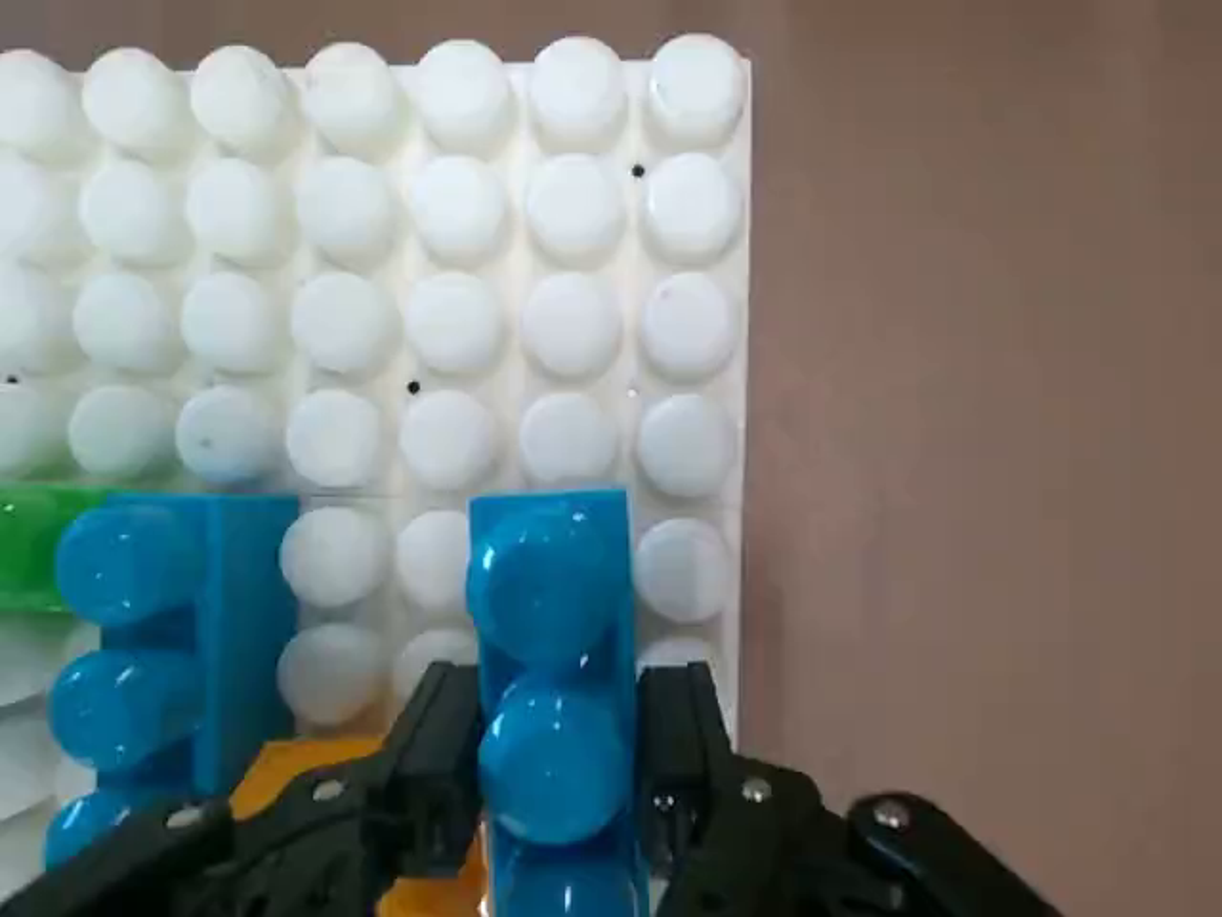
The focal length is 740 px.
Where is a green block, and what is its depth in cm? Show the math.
Location: (35, 514)
Edges: (55, 486), (55, 612)
Size in the image = 612 - 486 = 126 px
True size ~ 3.0 cm
Depth = focal length * true size / size in the image = 740 * 3.0 / 126 = 17.6 cm
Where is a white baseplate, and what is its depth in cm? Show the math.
Location: (371, 287)
Edges: (375, 54), (375, 728)
Size in the image = 728 - 54 = 674 px
True size ~ 18.3 cm
Depth = focal length * true size / size in the image = 740 * 18.3 / 674 = 20.1 cm
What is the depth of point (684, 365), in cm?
19.1
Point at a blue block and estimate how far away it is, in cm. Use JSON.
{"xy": [176, 705], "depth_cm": 16.6}
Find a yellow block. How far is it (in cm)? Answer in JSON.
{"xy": [291, 755], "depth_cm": 18.5}
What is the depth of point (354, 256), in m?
0.20
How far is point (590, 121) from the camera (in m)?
0.20
